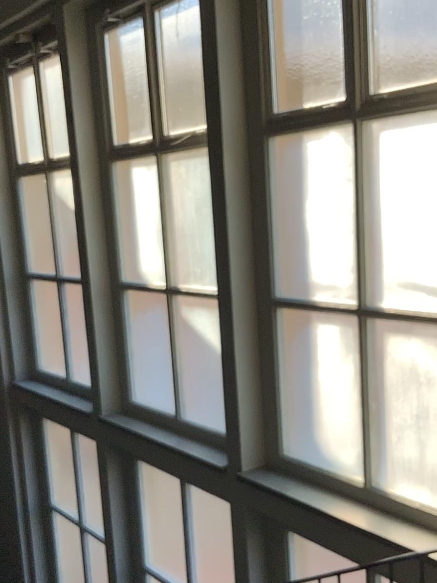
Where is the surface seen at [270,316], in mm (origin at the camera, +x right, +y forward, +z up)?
(270, 4161, -130)

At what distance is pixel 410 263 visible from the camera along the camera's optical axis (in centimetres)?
337

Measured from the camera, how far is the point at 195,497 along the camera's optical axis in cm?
462

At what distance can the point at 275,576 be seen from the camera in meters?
4.32

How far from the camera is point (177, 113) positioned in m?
4.96

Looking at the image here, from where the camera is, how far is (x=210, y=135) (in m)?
4.12

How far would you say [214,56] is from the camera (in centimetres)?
409

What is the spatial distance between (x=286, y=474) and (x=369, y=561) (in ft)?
2.46

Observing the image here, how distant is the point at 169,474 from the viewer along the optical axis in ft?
15.7

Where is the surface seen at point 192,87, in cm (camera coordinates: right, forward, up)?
(-16, 487, 120)

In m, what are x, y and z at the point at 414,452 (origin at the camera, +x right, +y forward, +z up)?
(0.84, 3.44, -0.69)

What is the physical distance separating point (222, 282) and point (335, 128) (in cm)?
96

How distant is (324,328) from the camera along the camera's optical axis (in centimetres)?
392

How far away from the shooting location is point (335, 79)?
398cm
